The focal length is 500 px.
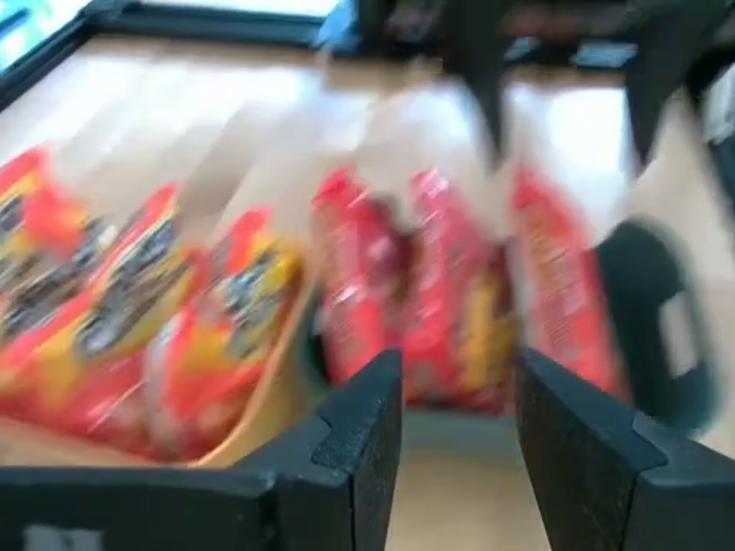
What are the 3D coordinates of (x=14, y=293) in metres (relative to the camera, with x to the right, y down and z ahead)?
(-0.167, 0.008, 0.248)

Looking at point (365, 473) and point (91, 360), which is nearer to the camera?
point (365, 473)

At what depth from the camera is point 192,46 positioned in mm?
634

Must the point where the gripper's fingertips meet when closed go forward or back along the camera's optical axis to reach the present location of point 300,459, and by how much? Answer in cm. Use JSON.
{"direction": "back", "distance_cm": 4.7}

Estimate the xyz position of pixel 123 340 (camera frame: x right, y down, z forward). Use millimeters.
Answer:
(-112, 30, 239)

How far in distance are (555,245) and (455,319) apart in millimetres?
66

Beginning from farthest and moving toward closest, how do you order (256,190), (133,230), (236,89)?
(236,89)
(256,190)
(133,230)

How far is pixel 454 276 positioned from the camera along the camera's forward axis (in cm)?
24.4

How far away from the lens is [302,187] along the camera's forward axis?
0.450m

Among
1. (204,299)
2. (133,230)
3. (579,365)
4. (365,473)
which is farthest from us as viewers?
(133,230)

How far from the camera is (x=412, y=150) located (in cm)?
47.6

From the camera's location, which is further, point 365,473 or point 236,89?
point 236,89

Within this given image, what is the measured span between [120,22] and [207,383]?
0.610 metres

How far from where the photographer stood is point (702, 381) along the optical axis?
0.223 meters

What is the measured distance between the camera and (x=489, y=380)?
228 mm

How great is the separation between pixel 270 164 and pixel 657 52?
1.122ft

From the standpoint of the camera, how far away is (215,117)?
1.738ft

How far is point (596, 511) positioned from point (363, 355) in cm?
15.6

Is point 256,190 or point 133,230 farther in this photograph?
point 256,190

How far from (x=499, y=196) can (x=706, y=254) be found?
17.3 cm

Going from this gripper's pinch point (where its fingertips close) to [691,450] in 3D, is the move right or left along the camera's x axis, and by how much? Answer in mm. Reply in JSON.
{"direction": "right", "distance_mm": 22}

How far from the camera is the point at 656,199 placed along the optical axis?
41.6 centimetres

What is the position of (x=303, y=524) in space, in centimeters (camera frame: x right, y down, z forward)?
(-0.5, 2.1, 4.3)

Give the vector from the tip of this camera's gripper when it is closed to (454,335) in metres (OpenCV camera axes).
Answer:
(0.020, 0.007, 0.114)

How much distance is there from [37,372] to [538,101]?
1.639ft

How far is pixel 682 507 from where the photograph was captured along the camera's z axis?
1.85 inches

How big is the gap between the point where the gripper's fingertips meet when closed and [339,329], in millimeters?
125
